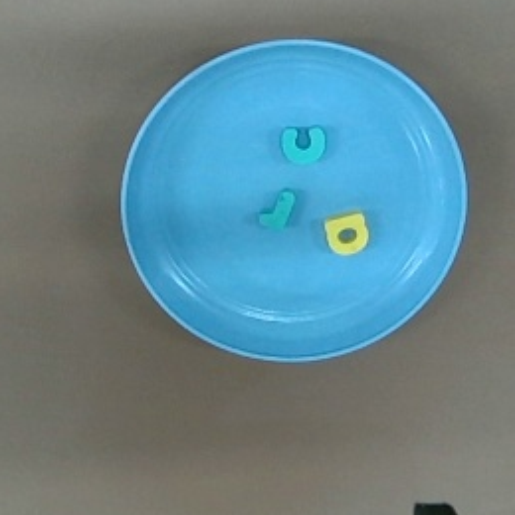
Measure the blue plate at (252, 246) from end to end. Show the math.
True size ≈ 19.6 cm
Endpoints: (121, 201), (466, 201)
Size in the image = 466 - 121 = 345 px
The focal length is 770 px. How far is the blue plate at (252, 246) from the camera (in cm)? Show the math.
Distance from the camera = focal length × true size / size in the image = 770 × 19.6 / 345 = 43.7 cm
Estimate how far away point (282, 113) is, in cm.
43.7
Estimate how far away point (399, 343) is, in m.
0.500
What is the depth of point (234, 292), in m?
0.477
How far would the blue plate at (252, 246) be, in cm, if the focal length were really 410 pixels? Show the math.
Distance from the camera = focal length × true size / size in the image = 410 × 19.6 / 345 = 23.3 cm
